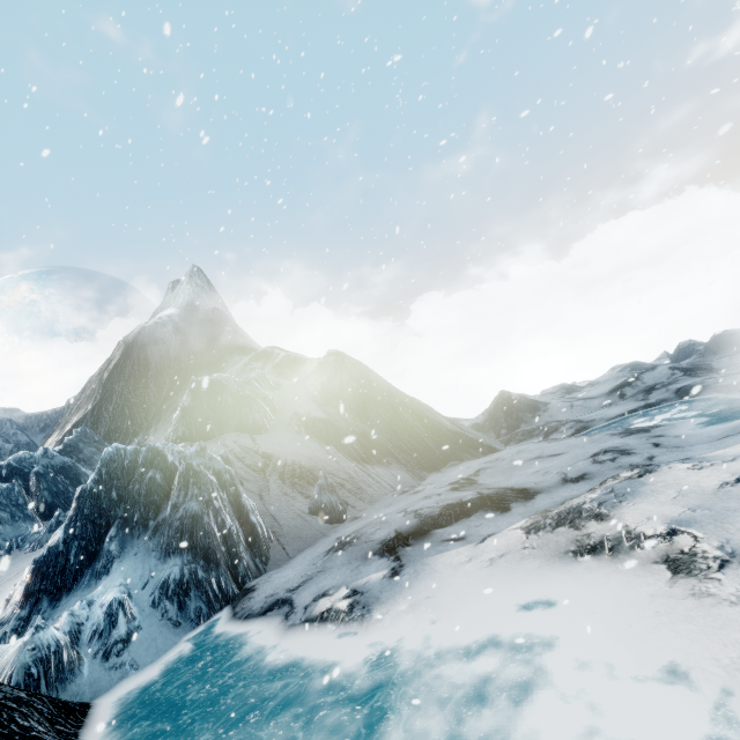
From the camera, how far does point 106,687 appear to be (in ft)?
23.7

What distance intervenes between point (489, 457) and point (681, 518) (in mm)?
14007

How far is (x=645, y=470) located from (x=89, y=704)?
1157 centimetres

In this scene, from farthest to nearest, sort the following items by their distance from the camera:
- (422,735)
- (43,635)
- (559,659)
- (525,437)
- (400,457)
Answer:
(525,437) → (400,457) → (43,635) → (559,659) → (422,735)

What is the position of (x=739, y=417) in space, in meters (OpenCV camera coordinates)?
(11.72, 1.52, 11.73)

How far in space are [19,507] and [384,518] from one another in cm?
2291

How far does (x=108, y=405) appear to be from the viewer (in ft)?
107

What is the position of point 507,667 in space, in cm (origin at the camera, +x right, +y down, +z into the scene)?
(162, 351, 436)

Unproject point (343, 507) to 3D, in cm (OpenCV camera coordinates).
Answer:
(-108, 568, 1534)

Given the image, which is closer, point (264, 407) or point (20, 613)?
point (20, 613)

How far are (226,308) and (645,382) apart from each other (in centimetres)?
4677

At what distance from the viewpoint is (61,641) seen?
758 centimetres

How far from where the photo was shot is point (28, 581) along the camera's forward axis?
34.0ft

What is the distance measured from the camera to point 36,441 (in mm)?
62094

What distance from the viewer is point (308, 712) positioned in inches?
192

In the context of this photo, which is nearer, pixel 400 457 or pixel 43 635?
pixel 43 635

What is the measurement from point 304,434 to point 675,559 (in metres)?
17.7

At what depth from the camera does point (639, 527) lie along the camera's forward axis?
5.71m

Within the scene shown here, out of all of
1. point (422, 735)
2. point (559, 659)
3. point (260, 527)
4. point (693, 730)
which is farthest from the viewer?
point (260, 527)

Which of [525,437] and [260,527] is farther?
[525,437]

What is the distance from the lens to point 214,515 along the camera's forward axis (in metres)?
12.5

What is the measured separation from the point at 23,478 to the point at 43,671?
76.6 feet

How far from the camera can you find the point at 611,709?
11.0 feet
